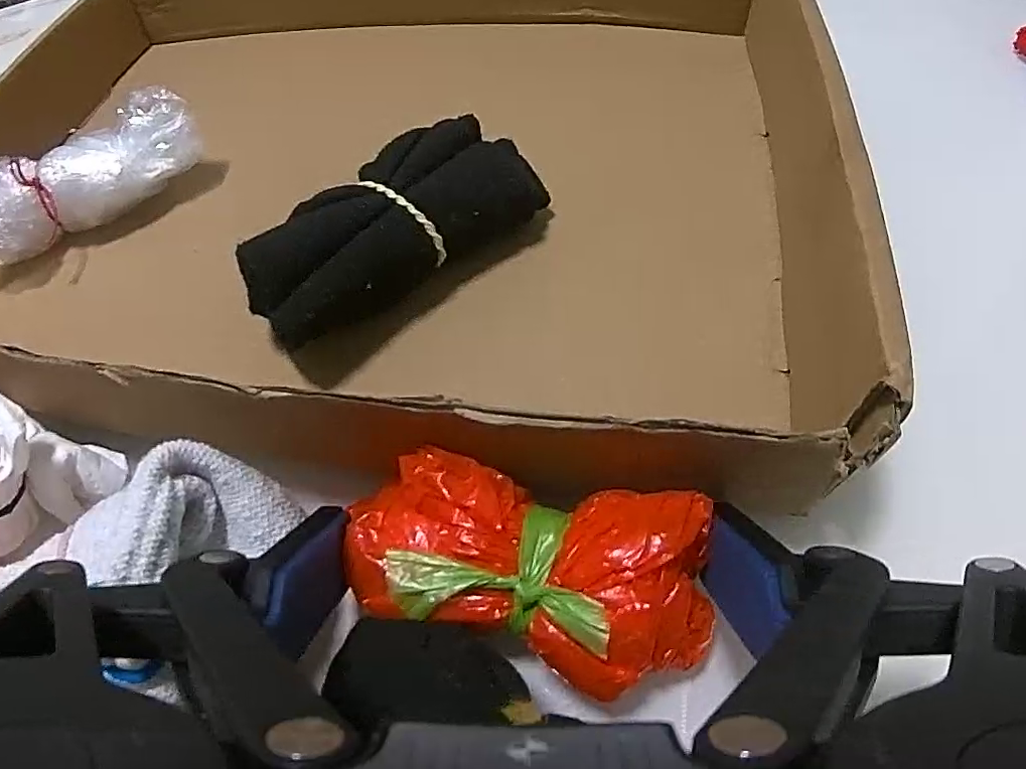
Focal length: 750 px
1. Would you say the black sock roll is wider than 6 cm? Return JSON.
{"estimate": false}
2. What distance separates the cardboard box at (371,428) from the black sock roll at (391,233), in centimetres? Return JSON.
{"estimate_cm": 6.3}
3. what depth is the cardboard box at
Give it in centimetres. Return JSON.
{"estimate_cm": 14.8}
